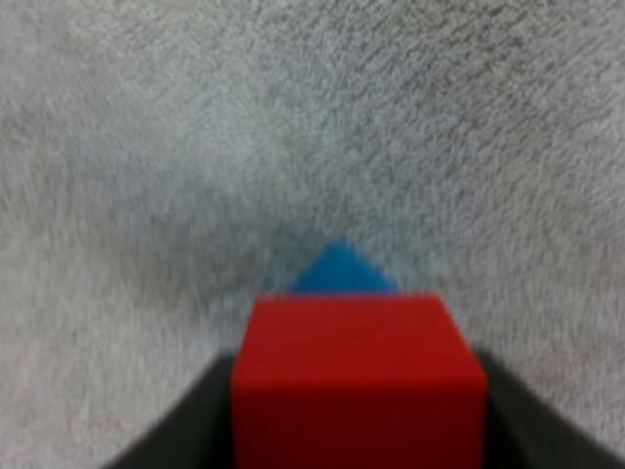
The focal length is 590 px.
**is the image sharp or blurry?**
blurry, soft focus

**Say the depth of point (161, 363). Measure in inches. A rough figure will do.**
7

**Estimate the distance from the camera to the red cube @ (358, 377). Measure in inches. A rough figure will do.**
4

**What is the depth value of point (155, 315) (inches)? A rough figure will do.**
7

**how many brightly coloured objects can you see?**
There are two, one red and one blue.

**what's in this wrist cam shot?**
A red block sits between dark gripper fingers at the bottom, with the corner of a blue object showing behind it on a grey, fuzzy-looking surface.

